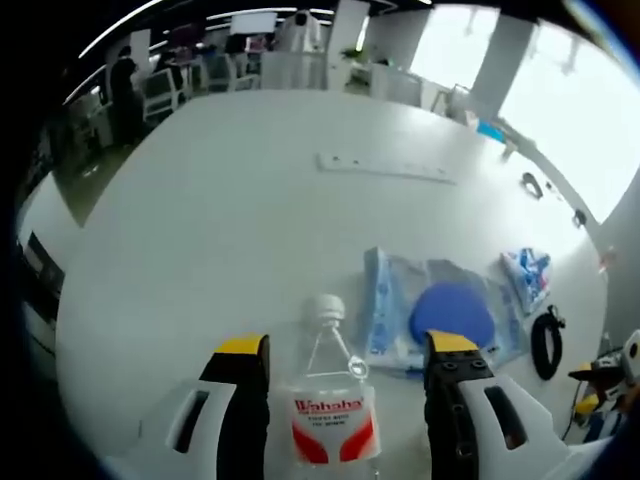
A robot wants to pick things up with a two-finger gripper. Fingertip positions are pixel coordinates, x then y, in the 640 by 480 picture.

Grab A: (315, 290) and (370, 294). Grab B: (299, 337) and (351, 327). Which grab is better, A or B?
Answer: B

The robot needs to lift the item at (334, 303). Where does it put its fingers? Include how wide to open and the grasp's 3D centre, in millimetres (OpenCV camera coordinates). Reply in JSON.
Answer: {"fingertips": [[297, 328], [349, 325]], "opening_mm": 42, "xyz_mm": [-13, 64, 160]}

